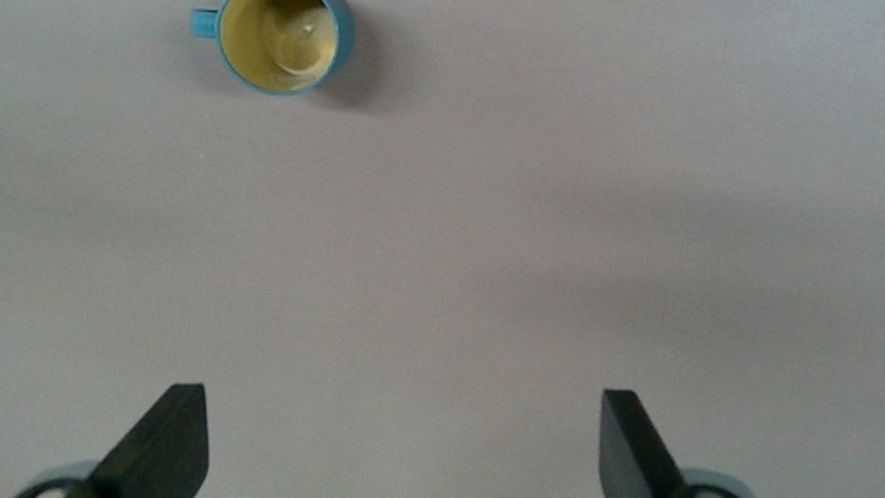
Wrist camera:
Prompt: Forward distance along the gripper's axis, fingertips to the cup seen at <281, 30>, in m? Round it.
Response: That'd be 0.39m.

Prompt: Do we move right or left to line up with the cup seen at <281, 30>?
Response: Hmm, left.

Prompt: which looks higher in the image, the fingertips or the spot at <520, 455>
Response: In the image, the fingertips appear higher than the spot at <520, 455>.

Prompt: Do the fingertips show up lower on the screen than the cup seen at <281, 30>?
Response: Yes.

